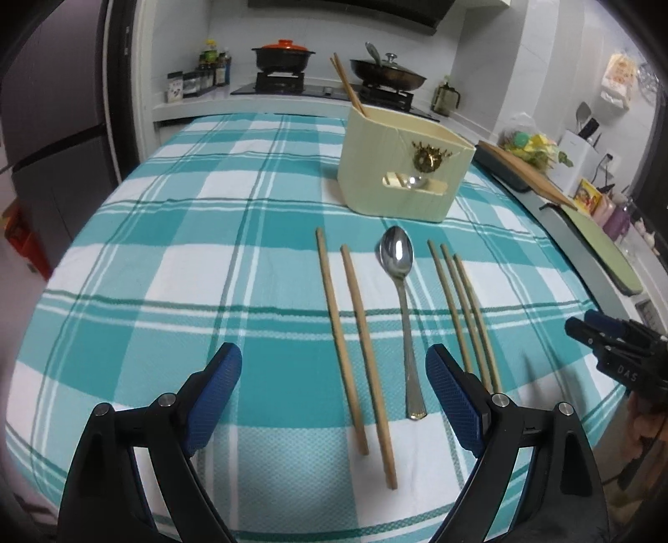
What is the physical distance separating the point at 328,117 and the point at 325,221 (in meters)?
0.554

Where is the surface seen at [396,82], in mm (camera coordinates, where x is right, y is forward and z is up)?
(245, 750, 731)

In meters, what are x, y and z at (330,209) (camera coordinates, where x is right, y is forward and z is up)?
(-0.002, 0.326, 0.087)

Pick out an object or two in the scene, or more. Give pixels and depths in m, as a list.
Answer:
- metal spoon [403,309]: 0.227 m
- cream utensil holder [403,167]: 0.280 m

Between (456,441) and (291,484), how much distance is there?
121 mm

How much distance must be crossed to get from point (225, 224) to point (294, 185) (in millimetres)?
129

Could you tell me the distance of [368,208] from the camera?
0.322 m

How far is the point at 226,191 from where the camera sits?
1.060 ft

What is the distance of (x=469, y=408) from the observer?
6.9 cm

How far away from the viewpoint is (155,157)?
1.282 feet

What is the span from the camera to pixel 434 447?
0.474ft

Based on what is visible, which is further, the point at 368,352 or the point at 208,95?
the point at 208,95

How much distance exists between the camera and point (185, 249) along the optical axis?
9.40 inches

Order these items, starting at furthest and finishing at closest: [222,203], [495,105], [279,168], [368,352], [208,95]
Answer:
[495,105]
[208,95]
[279,168]
[222,203]
[368,352]

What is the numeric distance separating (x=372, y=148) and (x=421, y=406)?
262mm

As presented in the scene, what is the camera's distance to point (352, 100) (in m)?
0.303

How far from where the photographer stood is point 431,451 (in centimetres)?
14.3

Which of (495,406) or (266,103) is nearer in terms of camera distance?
(495,406)
